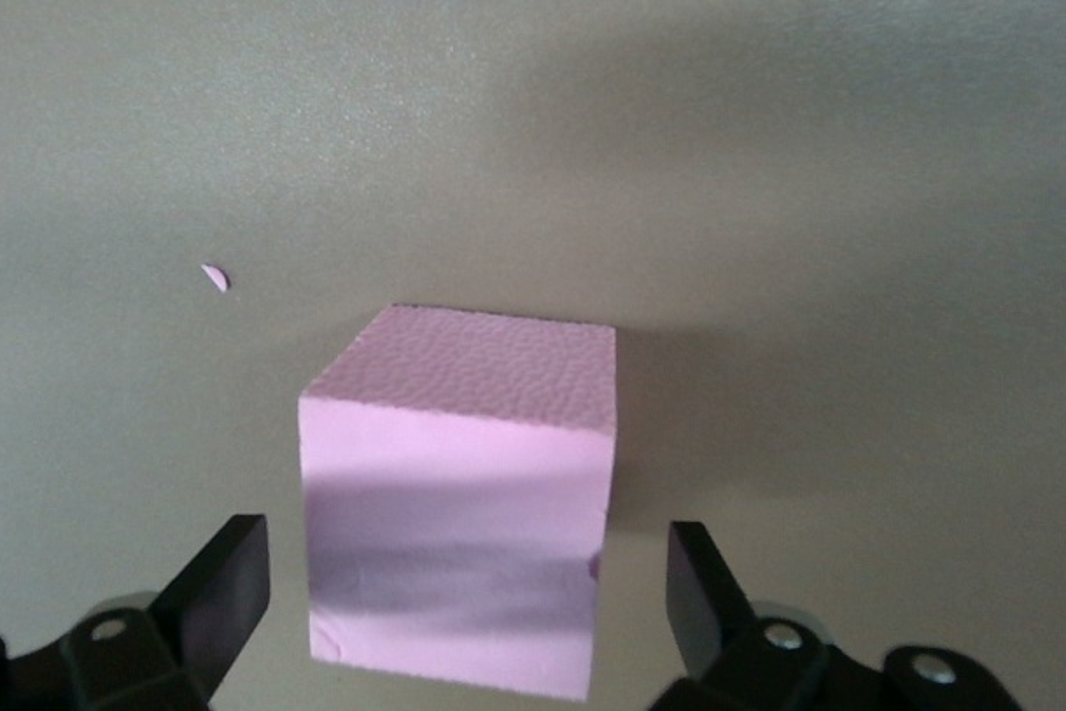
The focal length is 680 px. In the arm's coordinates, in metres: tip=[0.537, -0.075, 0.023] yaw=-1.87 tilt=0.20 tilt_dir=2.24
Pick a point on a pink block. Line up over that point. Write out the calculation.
Pink block: pixel (457, 431)
Where the gripper would land: (468, 554)
Gap right in the image ≈ 0.004 m
Gap up in the image ≈ 0.047 m
Image right, in the arm's axes = (cos(yaw), sin(yaw)) = (cos(-1.87), sin(-1.87)) = (-0.295, -0.956)
Image up, in the arm's axes = (-sin(yaw), cos(yaw)) = (0.956, -0.295)
Move = gap right * image right + gap up * image up = 0.004 * (-0.295, -0.956) + 0.047 * (0.956, -0.295) = (0.044, -0.018) m
New position = tip + move = (0.537, -0.075) + (0.044, -0.018) = (0.581, -0.093) m
Distance to move = sqrt(0.044^2 + (-0.018)^2) = 0.048 m
Lined up before moving (within 0.02 m)? 0.048 >= 0.02, so no
